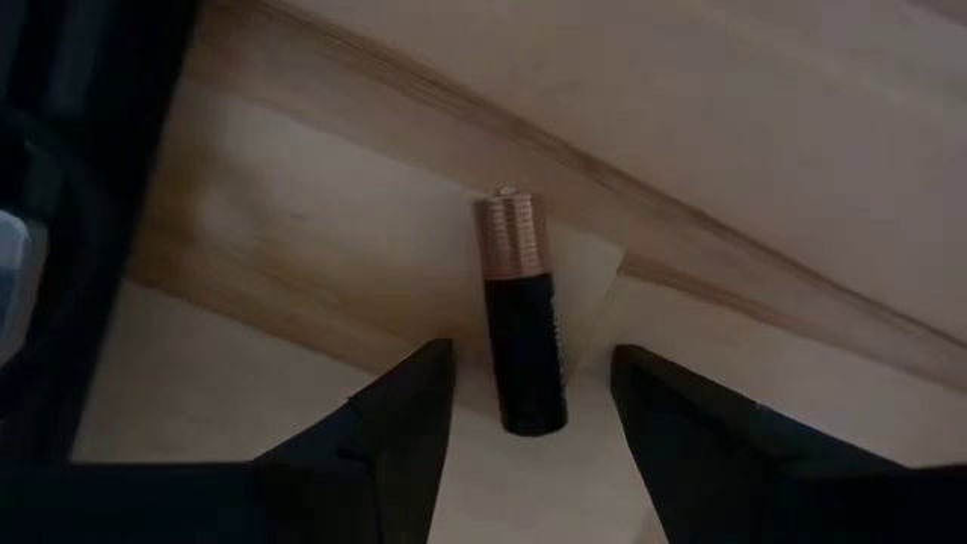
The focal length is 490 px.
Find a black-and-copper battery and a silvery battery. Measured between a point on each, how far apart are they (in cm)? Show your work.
Black-and-copper battery: at (511, 224), depth ≈ 9.8 cm
Silvery battery: at (15, 277), depth ≈ 8.7 cm
Gap across the image ≈ 9.0 cm
Depth gap = 9.8 − 8.7 = 1.1 cm
Distance = √(gap across the image² + depth gap²) = √(9.0² + 1.1²) = 9.1 cm
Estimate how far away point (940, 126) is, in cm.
9.6
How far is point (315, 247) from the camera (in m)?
0.105
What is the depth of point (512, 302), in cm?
10.0
